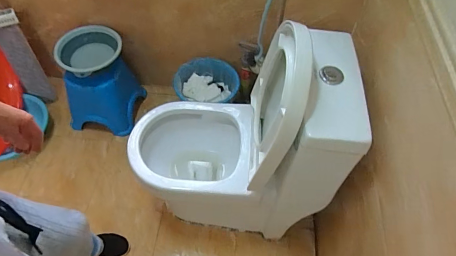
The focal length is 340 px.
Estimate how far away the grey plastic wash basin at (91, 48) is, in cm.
134.1
